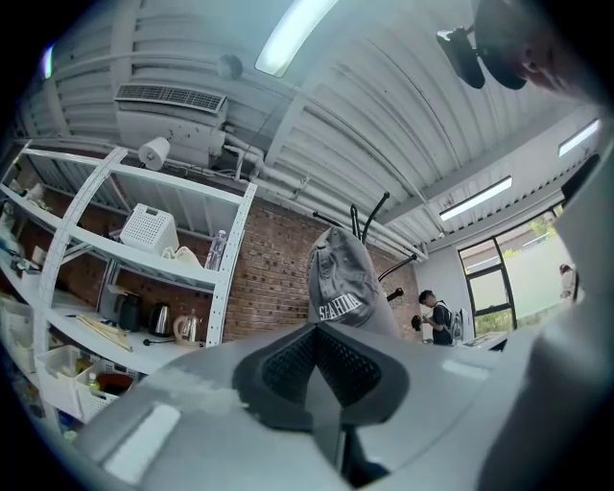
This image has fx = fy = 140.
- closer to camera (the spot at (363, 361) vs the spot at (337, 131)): The spot at (363, 361).
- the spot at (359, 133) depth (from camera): 45 in.
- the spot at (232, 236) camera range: 24 in.
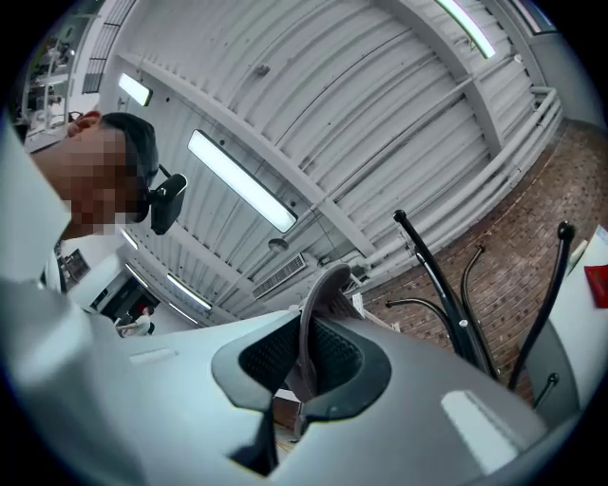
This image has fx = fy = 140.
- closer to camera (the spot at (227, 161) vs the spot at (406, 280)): The spot at (227, 161).
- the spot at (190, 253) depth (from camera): 90 in.
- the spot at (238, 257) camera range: 82 in.
